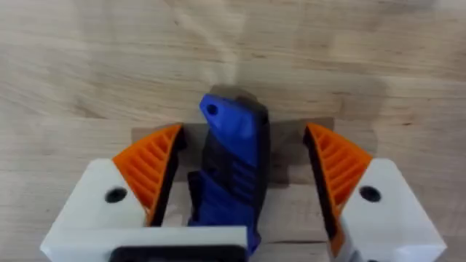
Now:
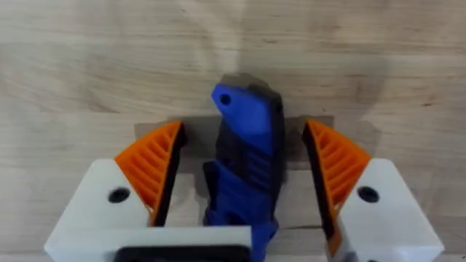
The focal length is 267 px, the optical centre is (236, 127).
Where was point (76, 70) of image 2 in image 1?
[66, 74]
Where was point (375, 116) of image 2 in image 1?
[358, 132]
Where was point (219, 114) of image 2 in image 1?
[207, 123]
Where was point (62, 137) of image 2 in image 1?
[47, 141]
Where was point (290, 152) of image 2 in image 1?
[274, 165]
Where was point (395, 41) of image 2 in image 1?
[377, 62]
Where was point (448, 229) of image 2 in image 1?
hidden
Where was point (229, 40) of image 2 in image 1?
[219, 53]
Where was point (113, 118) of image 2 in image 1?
[100, 124]
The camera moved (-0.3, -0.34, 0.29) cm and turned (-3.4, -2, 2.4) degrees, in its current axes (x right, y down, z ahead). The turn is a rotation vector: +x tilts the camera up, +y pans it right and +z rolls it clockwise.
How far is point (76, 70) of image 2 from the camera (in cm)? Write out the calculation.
Same point in image 1: (66, 74)
Lens distortion: small
Corrected for the turn = (66, 74) rotated by (3.4, 2, -2.4) degrees = (74, 66)
Disparity in y = 66 - 70 = -4 px, too small to triangulate
Depth ≈ 17.9 cm
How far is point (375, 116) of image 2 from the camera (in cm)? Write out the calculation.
Same point in image 1: (358, 132)
Lens distortion: small
Corrected for the turn = (358, 132) rotated by (3.4, 2, -2.4) degrees = (369, 111)
Disparity in x = 369 - 375 = -6 px, too small to triangulate
Depth ≈ 19.8 cm
